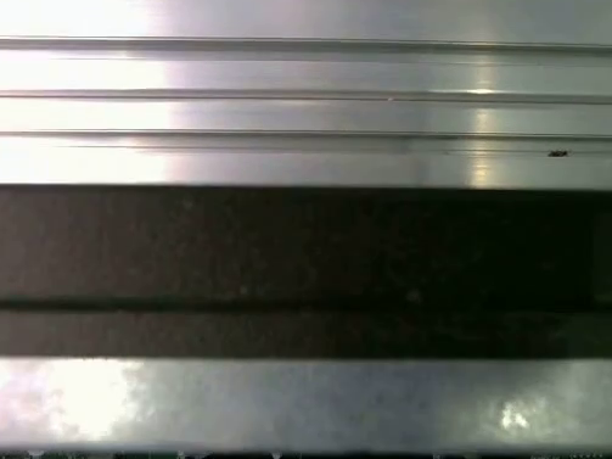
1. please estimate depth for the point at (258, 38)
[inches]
~8.1 in.
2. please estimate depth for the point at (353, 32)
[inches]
~8.1 in.
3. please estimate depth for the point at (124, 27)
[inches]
~8.0 in.
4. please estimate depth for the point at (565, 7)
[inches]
~7.9 in.
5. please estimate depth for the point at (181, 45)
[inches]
~8.1 in.
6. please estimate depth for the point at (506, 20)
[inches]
~7.9 in.
